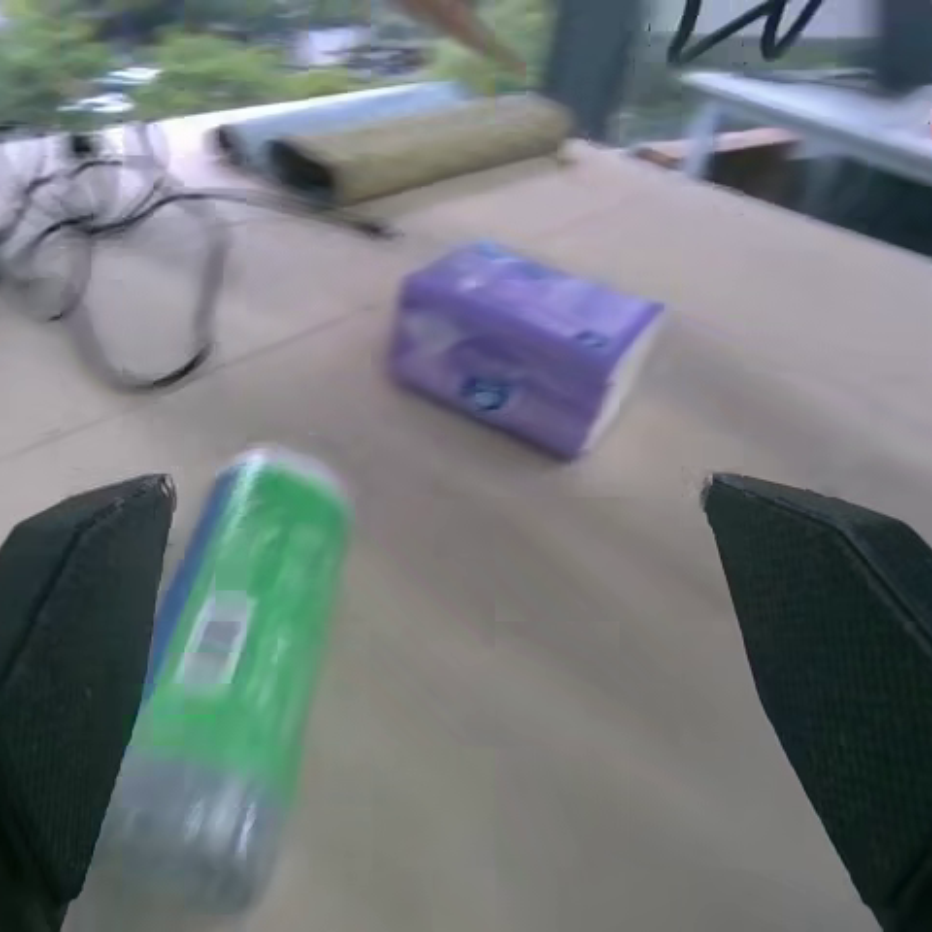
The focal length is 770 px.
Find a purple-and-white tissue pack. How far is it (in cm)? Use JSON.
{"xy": [529, 348], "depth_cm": 33.5}
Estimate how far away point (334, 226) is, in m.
0.544
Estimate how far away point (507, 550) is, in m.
0.304
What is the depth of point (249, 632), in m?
0.214
